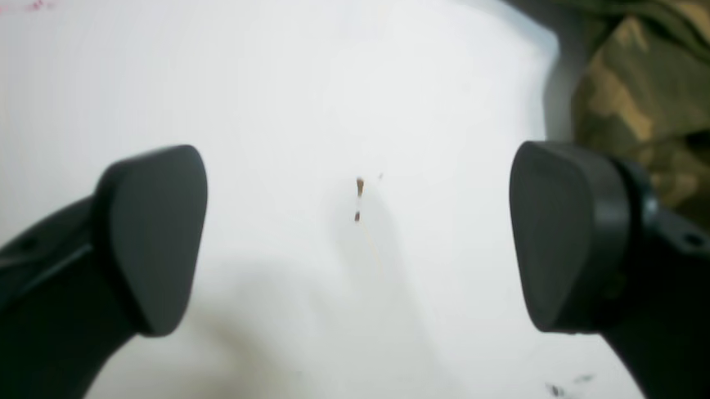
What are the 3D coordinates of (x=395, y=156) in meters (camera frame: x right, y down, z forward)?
(0.020, -0.021, 0.215)

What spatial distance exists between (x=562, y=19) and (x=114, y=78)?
262mm

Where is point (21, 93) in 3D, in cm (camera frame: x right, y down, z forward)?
(-21.7, -6.9, 29.5)

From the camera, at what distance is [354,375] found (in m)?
0.18

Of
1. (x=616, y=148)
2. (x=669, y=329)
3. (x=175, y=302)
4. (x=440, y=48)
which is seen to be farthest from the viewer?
(x=440, y=48)

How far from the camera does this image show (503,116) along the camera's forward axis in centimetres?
20.9

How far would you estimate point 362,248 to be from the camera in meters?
0.20

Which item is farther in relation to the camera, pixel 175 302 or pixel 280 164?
pixel 280 164

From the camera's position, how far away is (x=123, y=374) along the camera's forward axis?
20.9cm

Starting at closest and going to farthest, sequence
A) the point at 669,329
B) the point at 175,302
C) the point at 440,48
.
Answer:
the point at 669,329 < the point at 175,302 < the point at 440,48

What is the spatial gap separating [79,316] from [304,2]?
242 millimetres

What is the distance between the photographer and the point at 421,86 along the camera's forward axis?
0.23 meters

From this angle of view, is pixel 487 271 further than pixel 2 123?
No

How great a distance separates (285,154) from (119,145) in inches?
4.06

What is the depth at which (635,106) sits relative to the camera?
169 millimetres

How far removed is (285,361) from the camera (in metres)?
0.19

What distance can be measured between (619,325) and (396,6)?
22.0 centimetres

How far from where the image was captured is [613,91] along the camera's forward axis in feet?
0.57

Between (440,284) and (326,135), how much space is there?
9.5 centimetres

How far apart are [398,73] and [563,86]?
8.1 centimetres

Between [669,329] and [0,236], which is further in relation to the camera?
[0,236]

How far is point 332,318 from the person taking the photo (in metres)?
0.19

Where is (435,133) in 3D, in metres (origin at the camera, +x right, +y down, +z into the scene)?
(0.039, -0.032, 0.214)
